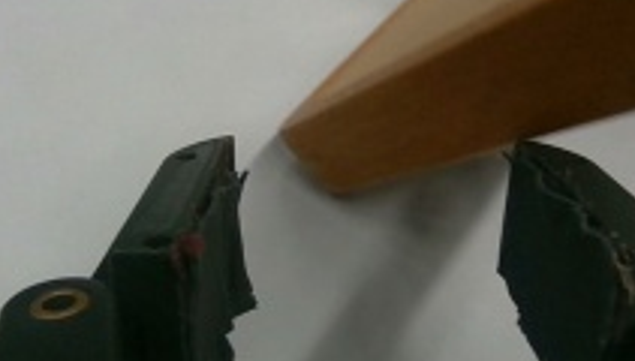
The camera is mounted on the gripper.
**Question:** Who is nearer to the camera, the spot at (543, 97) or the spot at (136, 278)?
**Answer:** the spot at (136, 278)

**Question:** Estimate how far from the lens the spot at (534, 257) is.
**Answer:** 0.09 m

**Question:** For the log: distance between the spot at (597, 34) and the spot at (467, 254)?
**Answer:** 0.07 m

